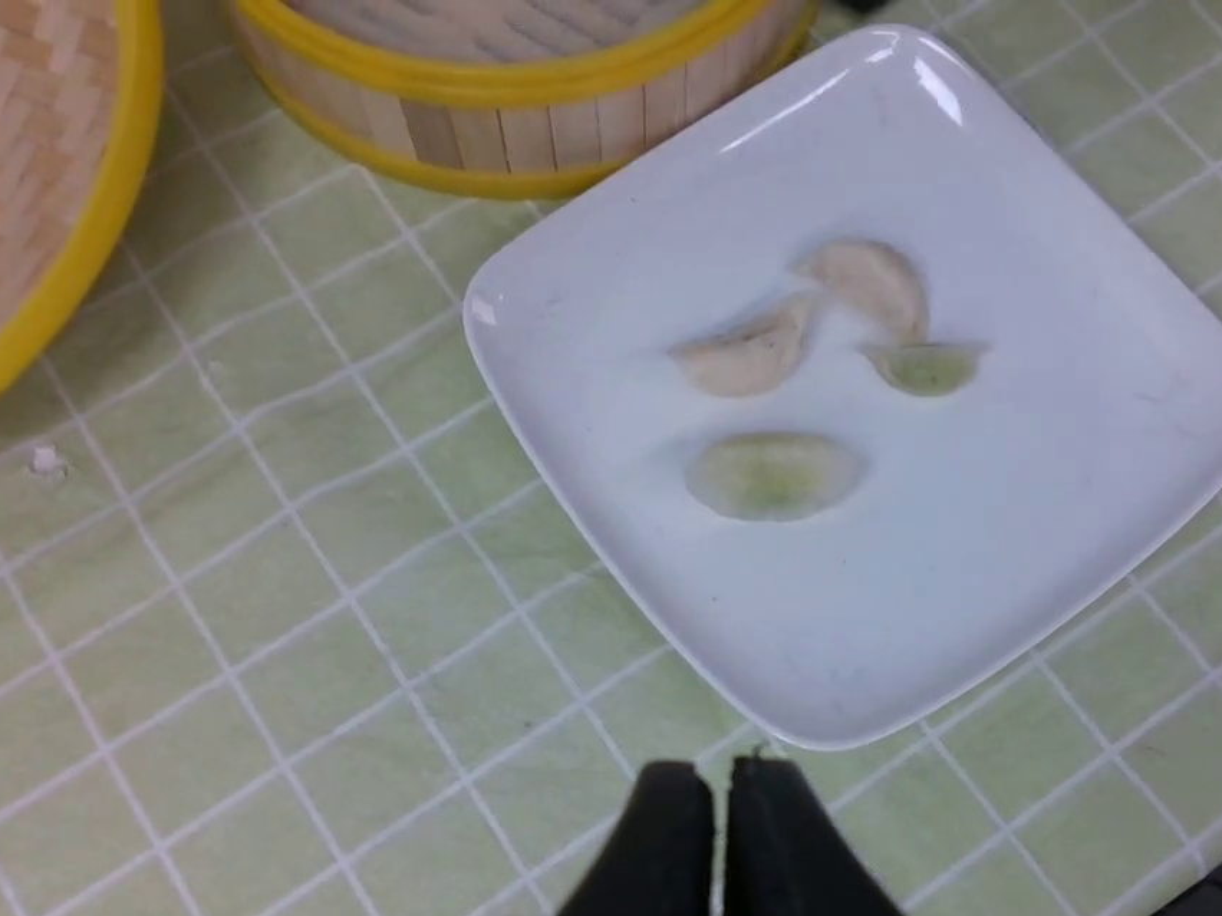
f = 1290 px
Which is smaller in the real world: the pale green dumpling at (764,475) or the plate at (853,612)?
the pale green dumpling
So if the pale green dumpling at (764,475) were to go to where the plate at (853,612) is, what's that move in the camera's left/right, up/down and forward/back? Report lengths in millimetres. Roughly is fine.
32 mm to the right, then 48 mm down, then 6 mm forward
